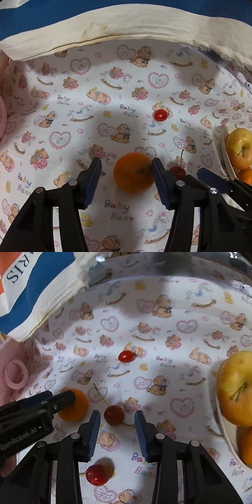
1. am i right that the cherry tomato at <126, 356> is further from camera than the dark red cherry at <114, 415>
Yes
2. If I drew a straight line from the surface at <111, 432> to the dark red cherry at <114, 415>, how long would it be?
Roughly 2.6 cm in a straight line.
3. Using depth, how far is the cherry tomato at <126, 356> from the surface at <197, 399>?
About 13.9 cm apart.
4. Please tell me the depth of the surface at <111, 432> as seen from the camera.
Depth: 14.1 cm.
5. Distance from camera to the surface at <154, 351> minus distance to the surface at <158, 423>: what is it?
8.1 cm, approximately.
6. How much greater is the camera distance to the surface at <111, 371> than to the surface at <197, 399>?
My estimate is 6.7 cm.
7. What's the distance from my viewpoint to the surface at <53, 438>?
Close to 14.4 cm.
